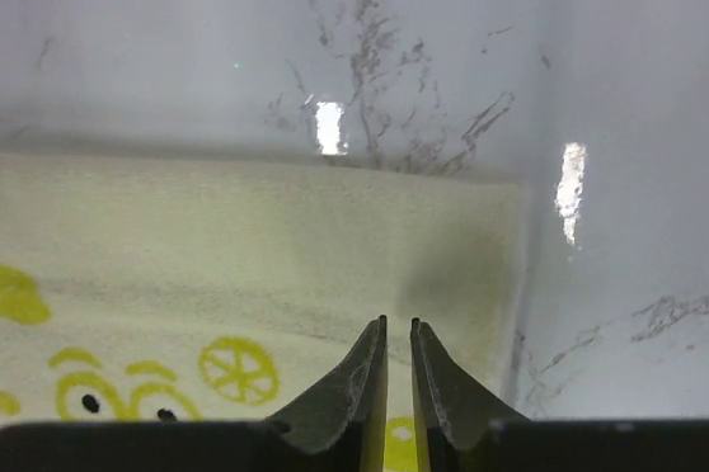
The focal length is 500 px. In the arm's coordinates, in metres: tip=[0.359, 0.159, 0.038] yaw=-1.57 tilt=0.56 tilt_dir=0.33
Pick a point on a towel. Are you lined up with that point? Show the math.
Towel: pixel (173, 288)
Where the gripper would land: (412, 301)
Gap right in the picture ≈ -0.094 m
Gap up in the picture ≈ -0.002 m
Picture right, in the arm's axes = (cos(yaw), sin(yaw)) = (cos(-1.57), sin(-1.57)) = (0.001, -1.000)
Picture up, in the arm's axes = (-sin(yaw), cos(yaw)) = (1.000, 0.001)
Move = gap right × picture right + gap up × picture up = -0.094 × (0.001, -1.000) + (-0.002) × (1.000, 0.001) = (-0.002, 0.094) m
New position = tip + move = (0.359, 0.159) + (-0.002, 0.094) = (0.357, 0.253) m
Length of the move = √((-0.002)² + 0.094²) = 0.094 m
Lined up (within 0.02 m)? 0.094 ≥ 0.02, so no
